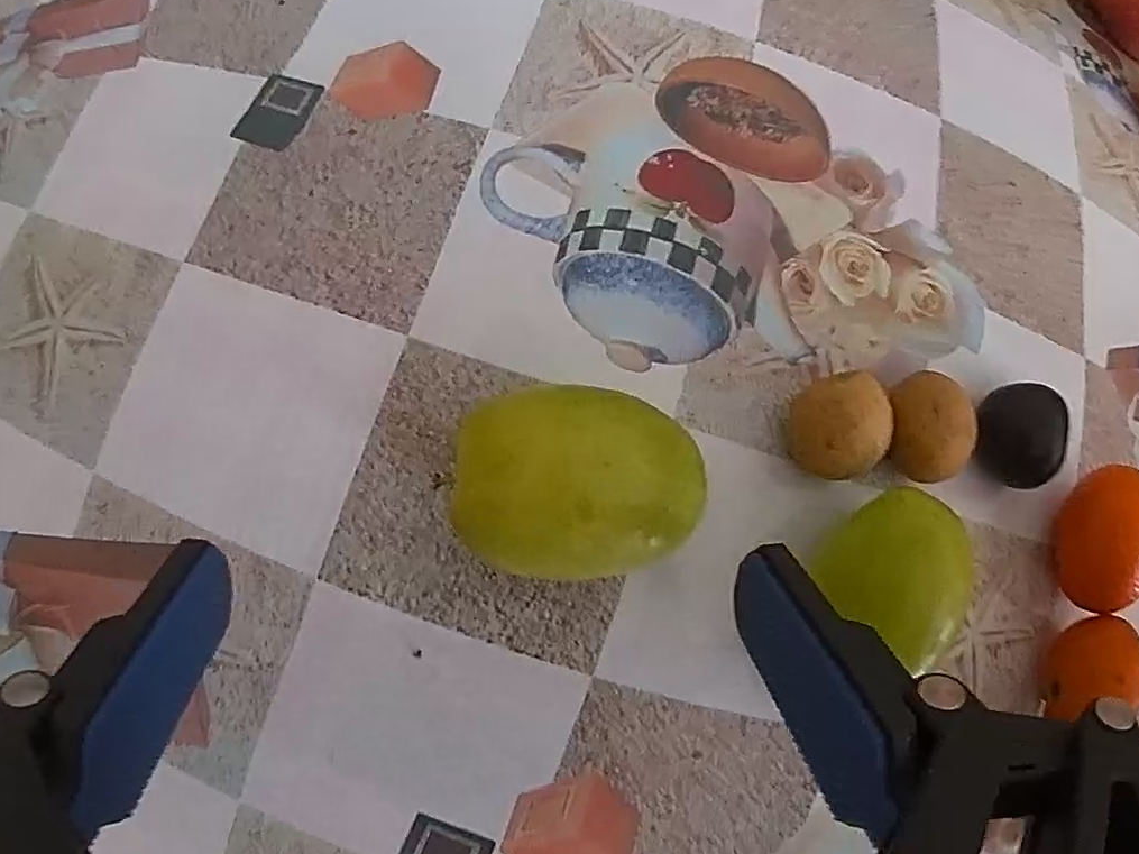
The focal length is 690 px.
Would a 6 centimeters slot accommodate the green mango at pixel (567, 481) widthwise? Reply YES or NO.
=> YES
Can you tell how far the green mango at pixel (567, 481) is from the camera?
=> 0.120 meters
